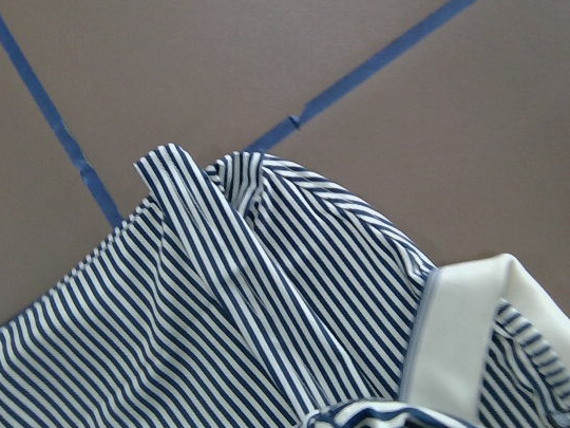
Input: How much distance separates the camera from the point at (539, 16), in millimeters? Digits only.
Output: 276
Input: I'd like the distance from the camera to the point at (251, 8). I need it in millimeters. Digits only.
Output: 307
Input: What is the distance between the point at (316, 35) and the point at (251, 8), measured point to point, in millimeters? Digits only.
Output: 46
Input: Does the camera see the point at (7, 31) from a shorter distance than the point at (525, 411)?
Output: No
Input: Looking at this photo, what's the depth of the point at (316, 35), in millimeters? Digits only.
Output: 297
Input: how far between the point at (50, 215) and the point at (303, 270)
I need it in millimeters. Digits only.
Output: 168
Input: Please give distance of the point at (525, 411) from the point at (7, 31). I need it in millimeters. Digits only.
Output: 395
Input: Estimate the distance from the camera to the point at (303, 270). I need it in millimeters. Digits only.
Output: 274
